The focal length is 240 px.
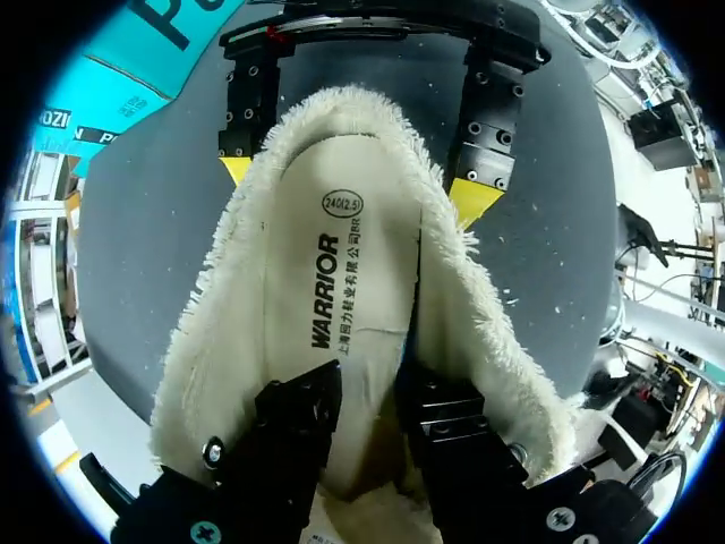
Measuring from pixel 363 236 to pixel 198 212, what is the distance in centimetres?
11.2

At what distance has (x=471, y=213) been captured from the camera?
0.260ft

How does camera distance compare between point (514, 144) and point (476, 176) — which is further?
point (514, 144)

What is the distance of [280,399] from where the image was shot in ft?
0.223

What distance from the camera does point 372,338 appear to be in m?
0.099

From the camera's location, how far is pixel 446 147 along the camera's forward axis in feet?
0.348

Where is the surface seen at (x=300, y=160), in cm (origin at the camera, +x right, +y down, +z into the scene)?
(-3.0, -5.1, 9.2)

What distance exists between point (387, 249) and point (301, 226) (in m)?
0.037

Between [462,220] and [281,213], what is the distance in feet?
0.239

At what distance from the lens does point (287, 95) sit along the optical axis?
0.347 ft

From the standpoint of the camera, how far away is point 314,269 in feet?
0.321

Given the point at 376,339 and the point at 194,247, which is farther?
the point at 194,247

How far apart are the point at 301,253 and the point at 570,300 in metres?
0.158

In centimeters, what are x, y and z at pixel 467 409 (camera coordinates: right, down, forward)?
(3.0, 4.1, 6.2)

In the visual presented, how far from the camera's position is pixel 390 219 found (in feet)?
0.311

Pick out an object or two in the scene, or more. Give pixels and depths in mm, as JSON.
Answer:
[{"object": "insole", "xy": [341, 261], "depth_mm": 98}]

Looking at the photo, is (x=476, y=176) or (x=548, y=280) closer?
(x=476, y=176)

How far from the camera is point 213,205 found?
0.119m
